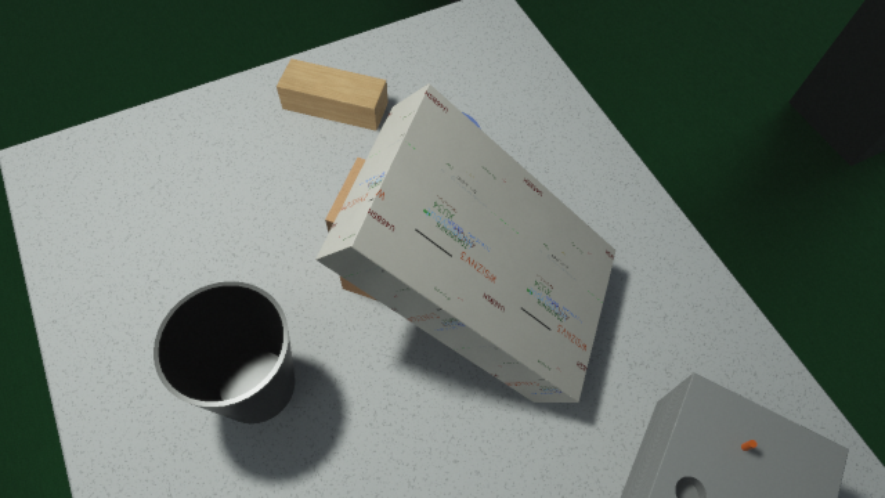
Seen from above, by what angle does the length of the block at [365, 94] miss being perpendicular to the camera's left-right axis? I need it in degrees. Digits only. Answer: 78
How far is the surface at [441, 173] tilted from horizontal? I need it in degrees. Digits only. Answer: 38
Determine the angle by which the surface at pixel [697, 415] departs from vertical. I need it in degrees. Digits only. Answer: 90
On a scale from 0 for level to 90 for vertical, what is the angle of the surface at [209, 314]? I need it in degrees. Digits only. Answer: 82
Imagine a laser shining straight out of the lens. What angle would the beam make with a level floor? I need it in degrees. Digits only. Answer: 61
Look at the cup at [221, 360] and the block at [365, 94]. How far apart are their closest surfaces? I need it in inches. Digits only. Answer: 8.9
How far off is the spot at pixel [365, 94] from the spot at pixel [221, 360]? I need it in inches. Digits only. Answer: 10.6
